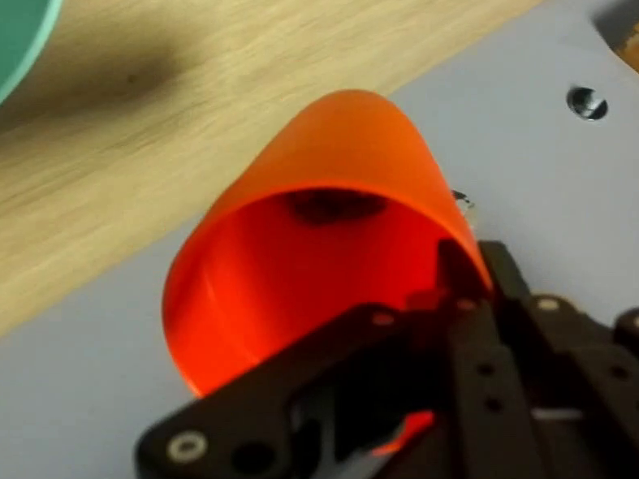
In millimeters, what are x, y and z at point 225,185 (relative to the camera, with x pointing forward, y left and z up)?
(503, 79, 45)

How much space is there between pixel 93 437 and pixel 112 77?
411 millimetres

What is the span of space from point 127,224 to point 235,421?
0.380m

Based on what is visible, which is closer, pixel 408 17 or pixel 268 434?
pixel 268 434

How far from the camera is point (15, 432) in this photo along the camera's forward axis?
0.598 metres

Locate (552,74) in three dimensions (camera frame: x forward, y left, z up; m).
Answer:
(0.837, -0.336, 0.238)

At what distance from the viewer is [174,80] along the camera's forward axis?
13.96 inches

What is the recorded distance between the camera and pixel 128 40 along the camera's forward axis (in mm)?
306

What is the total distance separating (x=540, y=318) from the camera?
0.396 feet

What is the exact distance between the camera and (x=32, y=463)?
59.0 cm

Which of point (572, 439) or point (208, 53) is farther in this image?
point (208, 53)

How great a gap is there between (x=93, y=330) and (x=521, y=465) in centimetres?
61.0

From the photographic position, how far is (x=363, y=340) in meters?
0.112

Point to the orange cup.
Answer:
(347, 140)

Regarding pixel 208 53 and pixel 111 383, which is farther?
pixel 111 383

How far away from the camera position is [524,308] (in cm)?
12.6

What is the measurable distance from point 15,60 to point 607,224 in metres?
0.756

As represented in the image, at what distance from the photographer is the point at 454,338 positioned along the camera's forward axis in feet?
0.360
